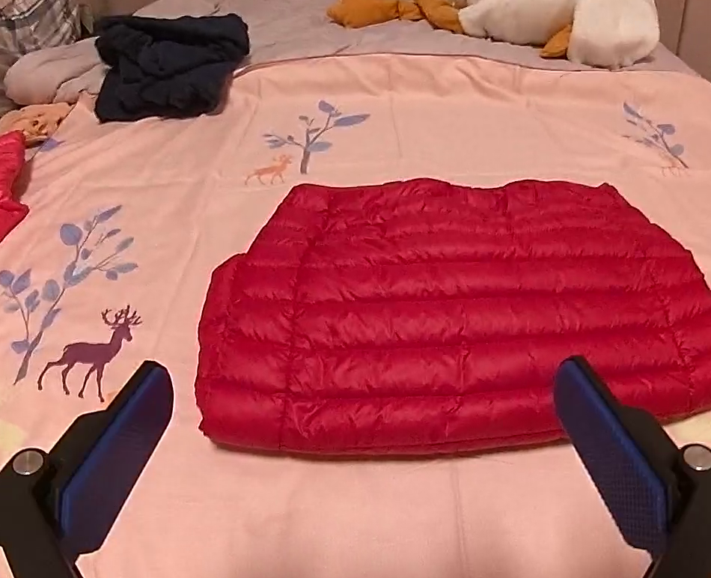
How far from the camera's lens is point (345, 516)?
0.287m

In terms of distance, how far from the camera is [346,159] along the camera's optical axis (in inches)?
24.48

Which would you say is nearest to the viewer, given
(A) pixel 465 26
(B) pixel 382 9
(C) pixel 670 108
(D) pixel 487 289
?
(D) pixel 487 289

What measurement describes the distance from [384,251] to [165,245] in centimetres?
28.3

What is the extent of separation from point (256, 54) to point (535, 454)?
0.851 m

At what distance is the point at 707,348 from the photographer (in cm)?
29.7

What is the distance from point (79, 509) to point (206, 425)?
0.788 ft

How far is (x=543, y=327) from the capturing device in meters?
0.305

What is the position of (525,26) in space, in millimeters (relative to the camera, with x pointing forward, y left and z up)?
(802, -358, 539)

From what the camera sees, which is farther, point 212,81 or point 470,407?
point 212,81

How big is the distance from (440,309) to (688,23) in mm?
1680

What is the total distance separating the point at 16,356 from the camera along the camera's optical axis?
377 millimetres

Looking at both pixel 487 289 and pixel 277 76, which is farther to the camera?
pixel 277 76

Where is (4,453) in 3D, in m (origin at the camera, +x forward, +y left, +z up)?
(0.298, 0.304, -0.156)

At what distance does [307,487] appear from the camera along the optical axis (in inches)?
11.92

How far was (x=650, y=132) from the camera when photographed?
669 mm

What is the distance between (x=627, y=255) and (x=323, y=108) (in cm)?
56.9

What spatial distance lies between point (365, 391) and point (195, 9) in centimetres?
125.6

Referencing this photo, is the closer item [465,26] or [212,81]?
[212,81]

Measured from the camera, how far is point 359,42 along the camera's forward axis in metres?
0.824

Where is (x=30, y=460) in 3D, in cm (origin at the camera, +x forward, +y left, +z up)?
(7.0, 6.4, -3.6)

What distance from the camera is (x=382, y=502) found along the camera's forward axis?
0.294m

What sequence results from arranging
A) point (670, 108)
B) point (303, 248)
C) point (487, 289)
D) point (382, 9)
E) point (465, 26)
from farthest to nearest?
point (382, 9) → point (465, 26) → point (670, 108) → point (303, 248) → point (487, 289)
